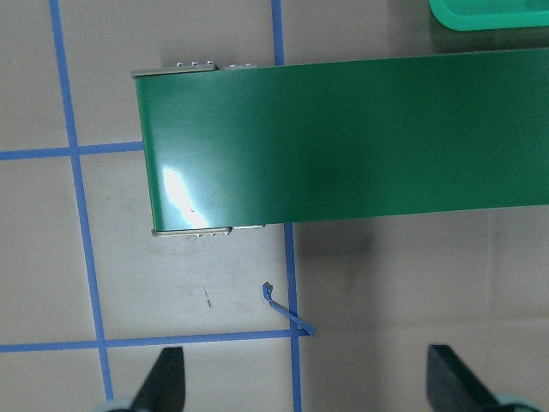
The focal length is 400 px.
How far from the surface at (96, 385) is the surface at (28, 303)? I need it in mm. Roughly is fine. Tell me briefly. -> roughly 134 mm
Camera distance of the surface at (449, 340)? I need it in mm. Roughly is fine. Tell me briefly. -> About 494 mm from the camera.
I want to know how far the surface at (238, 212) is from the camera. I need it in mm. Roughly is fine. Tell me briefly. -> 393 mm.
closer one? the surface at (434, 124) / the surface at (28, 303)
Tell me briefly. -> That's the surface at (434, 124).
Is the surface at (516, 88) further back in the scene than the surface at (96, 385)? Write 1 for yes and 0 for no. -> 0
How far is the surface at (491, 312) from where the picture was taken? I need it in mm. Roughly is fine. Tell me briefly. -> That's 488 mm.
Length of the straight line joining the surface at (449, 340) and the surface at (434, 124)? I need it in mm. Roughly is fine. Tell me briefly. -> I'd say 279 mm.
